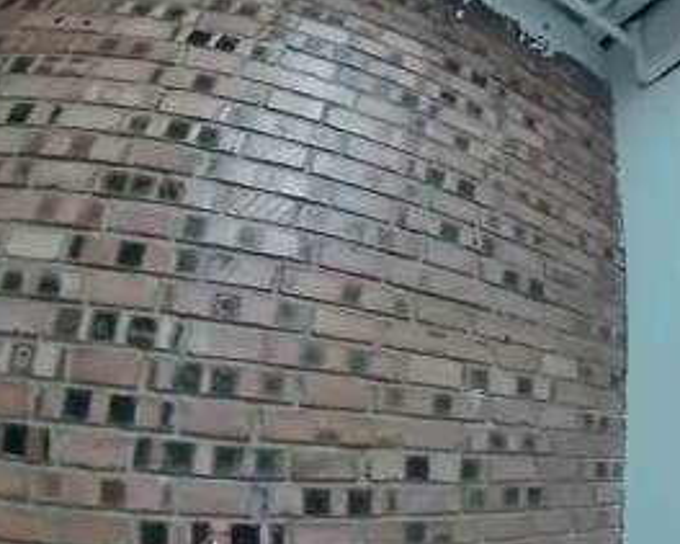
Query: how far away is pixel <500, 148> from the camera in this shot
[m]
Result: 0.950
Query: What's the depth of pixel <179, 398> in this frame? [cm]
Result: 62.3
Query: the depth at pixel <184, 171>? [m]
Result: 0.765
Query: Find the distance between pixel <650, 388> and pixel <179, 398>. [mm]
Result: 989
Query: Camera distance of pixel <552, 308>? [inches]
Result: 32.1
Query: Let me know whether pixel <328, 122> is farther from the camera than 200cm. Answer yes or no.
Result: No
